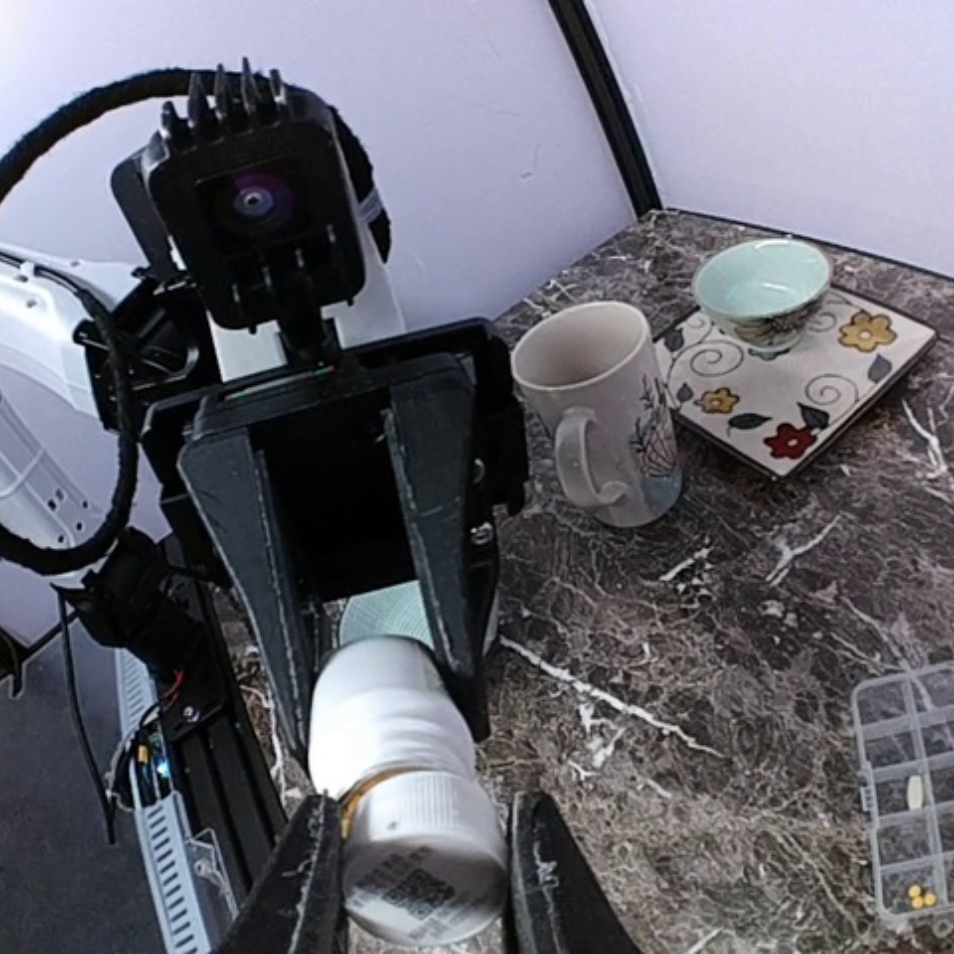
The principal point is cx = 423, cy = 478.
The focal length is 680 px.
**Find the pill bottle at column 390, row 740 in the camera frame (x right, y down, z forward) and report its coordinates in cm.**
(-0.5, 4.1, 10.1)

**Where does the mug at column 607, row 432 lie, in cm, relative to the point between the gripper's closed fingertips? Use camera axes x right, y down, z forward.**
(11.1, -8.0, 30.7)

